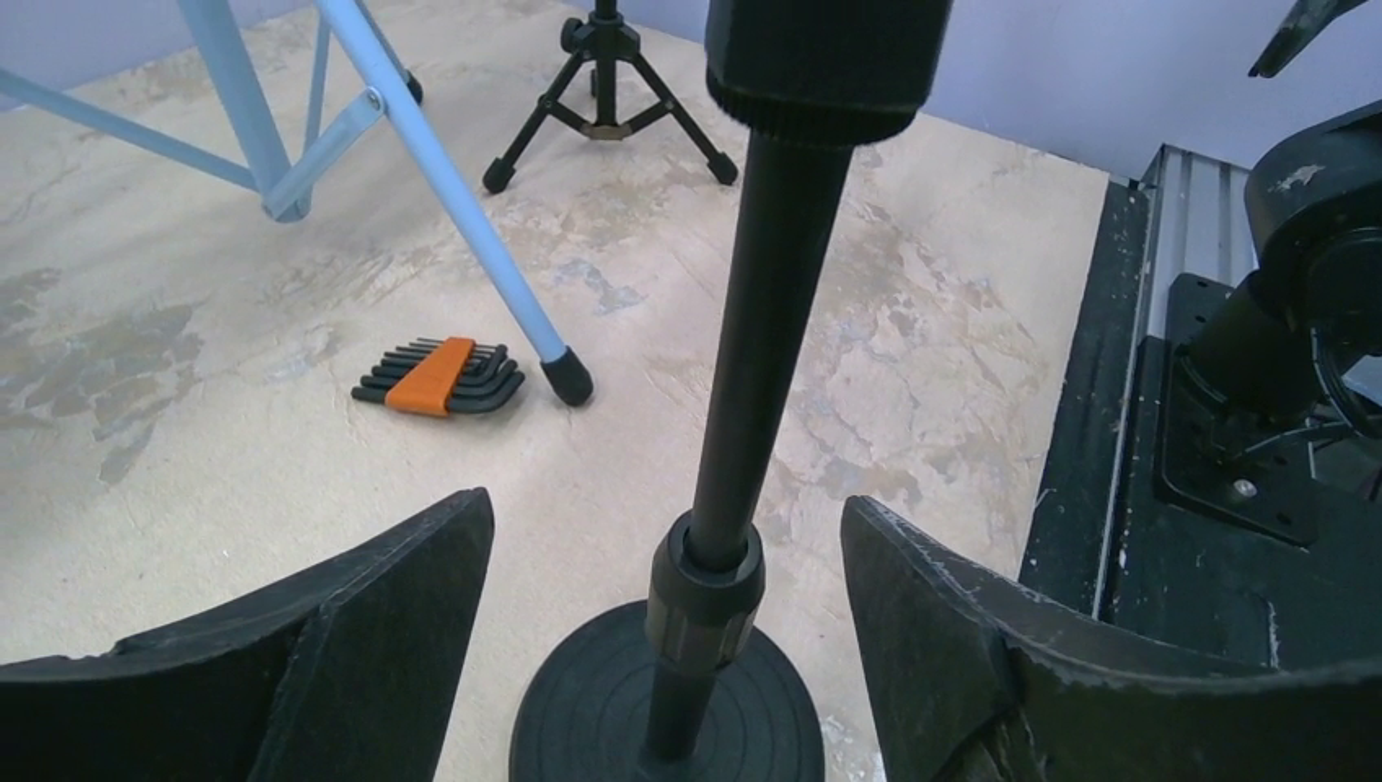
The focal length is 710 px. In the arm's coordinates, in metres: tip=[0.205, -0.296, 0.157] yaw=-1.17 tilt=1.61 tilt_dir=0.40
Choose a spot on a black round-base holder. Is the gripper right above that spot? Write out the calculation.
Black round-base holder: at (582, 712)
Spot straight below the gripper: (656, 724)
Offset right in the image ≈ -0.025 m
Offset up in the image ≈ 0.004 m
Image right, in the arm's axes = (cos(yaw), sin(yaw)) = (cos(-1.17), sin(-1.17)) = (0.390, -0.921)
Image up, in the arm's axes = (-sin(yaw), cos(yaw)) = (0.921, 0.390)
Move = offset right × image right + offset up × image up = -0.025 × (0.390, -0.921) + 0.004 × (0.921, 0.390) = (-0.006, 0.025) m
Target = tip + move = (0.205, -0.296) + (-0.006, 0.025) = (0.199, -0.271) m
Distance to move = √((-0.006)² + 0.025²) = 0.026 m
Lined up (within 0.02 m)? 0.026 ≥ 0.02, so no
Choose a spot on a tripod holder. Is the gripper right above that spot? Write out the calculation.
Tripod holder: at (602, 41)
Spot straight below the gripper: (656, 724)
Offset right in the image ≈ -0.052 m
Offset up in the image ≈ 0.386 m
Image right, in the arm's axes = (cos(yaw), sin(yaw)) = (cos(-1.17), sin(-1.17)) = (0.390, -0.921)
Image up, in the arm's axes = (-sin(yaw), cos(yaw)) = (0.921, 0.390)
Move = offset right × image right + offset up × image up = -0.052 × (0.390, -0.921) + 0.386 × (0.921, 0.390) = (0.335, 0.198) m
Target = tip + move = (0.205, -0.296) + (0.335, 0.198) = (0.540, -0.098) m
Distance to move = √(0.335² + 0.198²) = 0.389 m
Lined up (within 0.02 m)? 0.389 ≥ 0.02, so no
